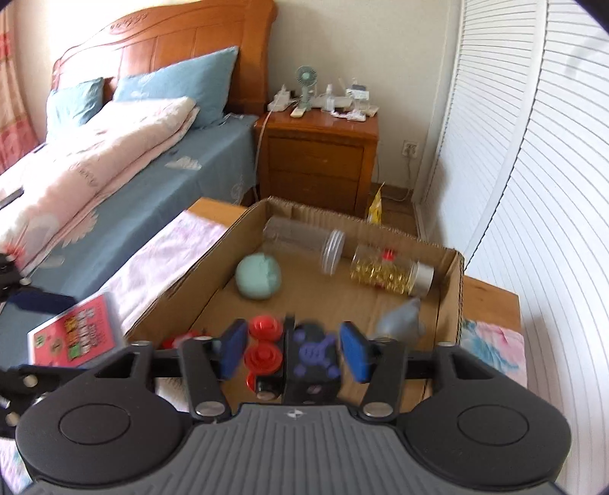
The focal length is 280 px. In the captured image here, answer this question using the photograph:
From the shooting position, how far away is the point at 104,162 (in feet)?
2.107

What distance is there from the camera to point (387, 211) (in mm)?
1421

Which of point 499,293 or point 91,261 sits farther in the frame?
point 91,261

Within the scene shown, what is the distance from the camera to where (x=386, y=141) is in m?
1.300

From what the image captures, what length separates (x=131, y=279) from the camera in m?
0.347

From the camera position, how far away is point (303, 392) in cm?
10.5

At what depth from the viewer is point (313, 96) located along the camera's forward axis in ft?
3.652

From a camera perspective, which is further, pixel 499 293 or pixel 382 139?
pixel 382 139

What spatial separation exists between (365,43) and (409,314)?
1295mm

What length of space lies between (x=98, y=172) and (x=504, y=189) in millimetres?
1052

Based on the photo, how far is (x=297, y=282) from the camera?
0.327 m

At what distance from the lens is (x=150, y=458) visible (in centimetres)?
3.7

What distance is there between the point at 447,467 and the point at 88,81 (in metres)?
1.972

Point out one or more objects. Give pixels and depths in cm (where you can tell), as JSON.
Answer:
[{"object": "green egg-shaped case", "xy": [259, 281], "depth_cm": 30.1}, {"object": "wooden nightstand", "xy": [318, 160], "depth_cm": 105.7}, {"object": "clear jar", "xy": [304, 243]}, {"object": "cardboard box", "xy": [451, 297], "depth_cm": 26.0}, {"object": "grey toy", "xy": [402, 324], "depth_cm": 22.8}]

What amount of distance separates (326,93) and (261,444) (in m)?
1.249

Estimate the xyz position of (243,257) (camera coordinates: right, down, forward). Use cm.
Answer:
(-6.3, -0.3, 34.3)

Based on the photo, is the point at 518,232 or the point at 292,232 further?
the point at 518,232

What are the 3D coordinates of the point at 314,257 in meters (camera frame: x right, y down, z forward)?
(0.022, -0.004, 0.334)
